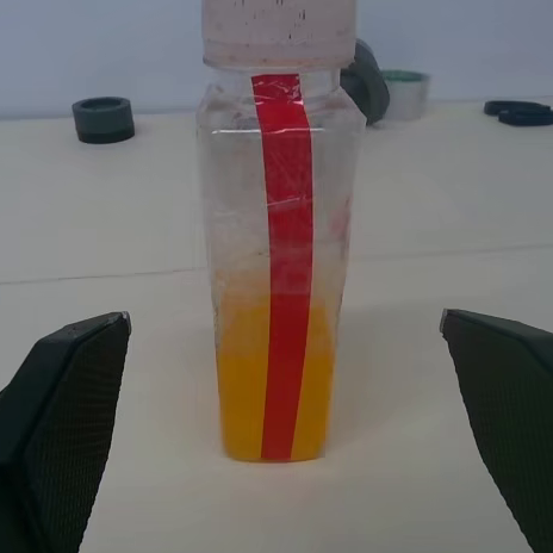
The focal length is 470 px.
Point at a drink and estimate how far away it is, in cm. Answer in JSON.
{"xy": [247, 386], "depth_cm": 16.2}
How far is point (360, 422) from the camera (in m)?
0.197
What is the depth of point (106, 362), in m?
0.086
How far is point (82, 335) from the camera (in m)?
0.081
